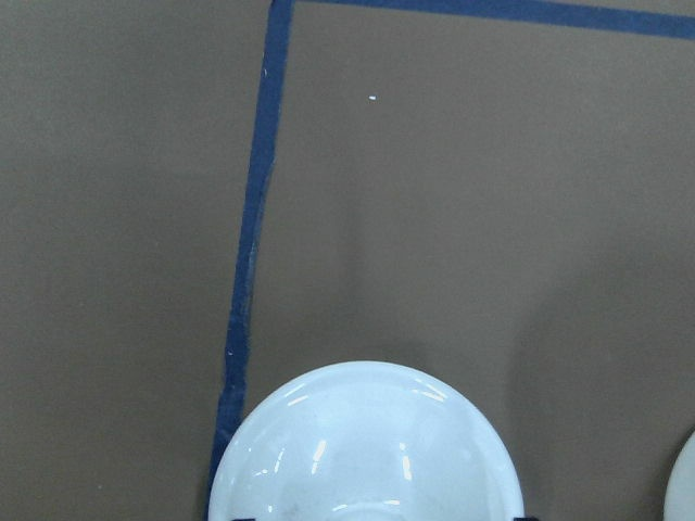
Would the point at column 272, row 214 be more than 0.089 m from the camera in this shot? yes
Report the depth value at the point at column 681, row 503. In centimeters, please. approximately 18.7 cm
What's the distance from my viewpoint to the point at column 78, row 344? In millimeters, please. approximately 194 mm
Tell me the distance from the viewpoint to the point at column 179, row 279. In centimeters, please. approximately 19.6 cm
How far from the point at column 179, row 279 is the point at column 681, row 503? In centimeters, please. approximately 20.8 cm
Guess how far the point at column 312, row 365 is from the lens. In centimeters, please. approximately 19.3 cm
